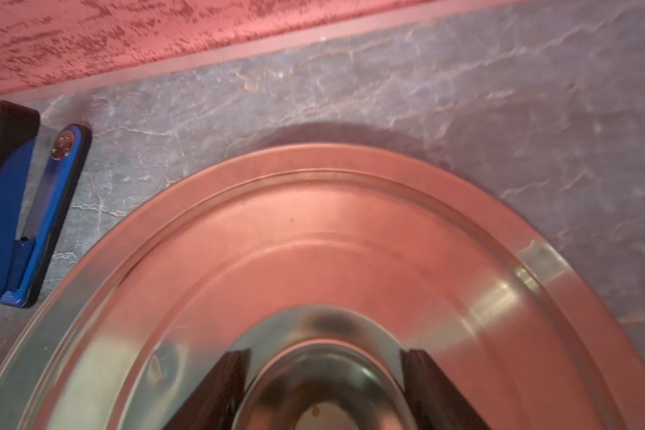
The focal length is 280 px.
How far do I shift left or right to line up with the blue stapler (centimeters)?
24.5 left
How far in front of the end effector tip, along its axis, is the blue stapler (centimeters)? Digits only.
10.9
